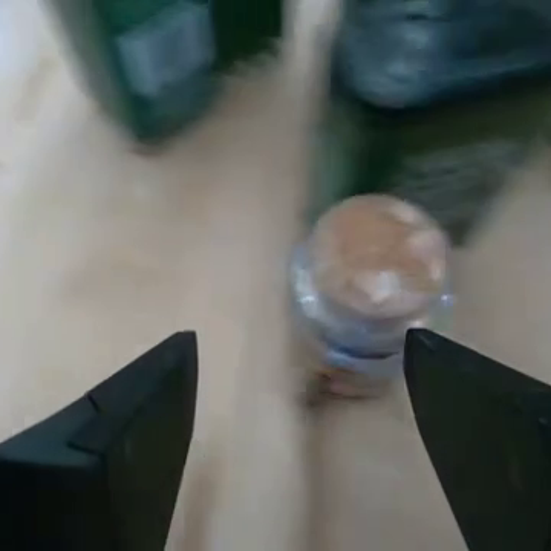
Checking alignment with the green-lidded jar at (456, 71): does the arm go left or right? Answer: right
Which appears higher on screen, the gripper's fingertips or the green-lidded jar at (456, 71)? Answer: the green-lidded jar at (456, 71)
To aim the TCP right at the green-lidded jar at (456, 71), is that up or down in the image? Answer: up
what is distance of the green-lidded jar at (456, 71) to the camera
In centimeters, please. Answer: 10.4
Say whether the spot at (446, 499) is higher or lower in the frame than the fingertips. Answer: lower
